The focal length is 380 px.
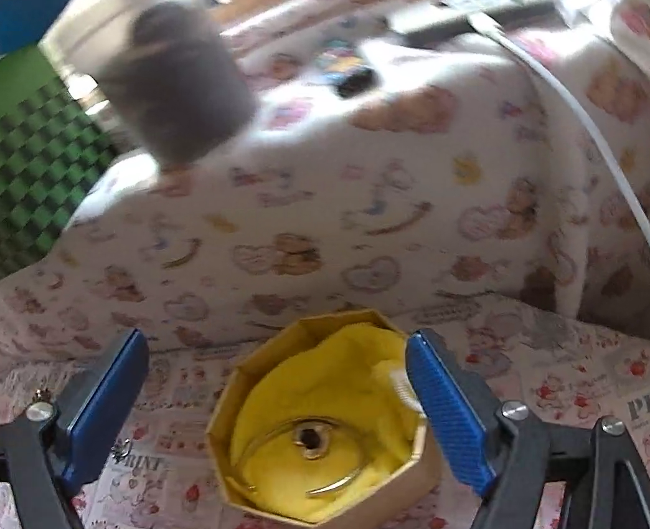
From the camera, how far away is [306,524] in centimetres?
13.0

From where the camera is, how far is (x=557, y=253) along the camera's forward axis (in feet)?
0.64

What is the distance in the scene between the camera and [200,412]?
0.819 ft

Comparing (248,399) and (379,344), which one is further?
(248,399)

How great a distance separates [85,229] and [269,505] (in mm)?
197

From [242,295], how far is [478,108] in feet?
0.59

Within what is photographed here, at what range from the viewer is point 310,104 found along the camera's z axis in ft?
0.58

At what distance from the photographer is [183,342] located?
295mm

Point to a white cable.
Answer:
[611,159]

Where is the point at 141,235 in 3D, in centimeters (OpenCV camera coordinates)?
(-11.1, -1.6, 21.2)

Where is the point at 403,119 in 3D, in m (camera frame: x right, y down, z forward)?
(0.035, -0.061, 0.154)

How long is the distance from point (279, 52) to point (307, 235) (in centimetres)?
13.2

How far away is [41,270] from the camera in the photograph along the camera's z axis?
0.24 m

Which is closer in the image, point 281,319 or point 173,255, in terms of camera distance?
point 173,255

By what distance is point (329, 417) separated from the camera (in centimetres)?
19.9

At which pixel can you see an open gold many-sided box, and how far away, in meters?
(331, 495), 0.151 meters

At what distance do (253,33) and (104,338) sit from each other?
291 mm

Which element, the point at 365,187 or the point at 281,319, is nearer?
the point at 365,187

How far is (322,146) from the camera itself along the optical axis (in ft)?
0.54

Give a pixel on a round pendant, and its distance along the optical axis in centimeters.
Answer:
(312, 436), 19.1 centimeters
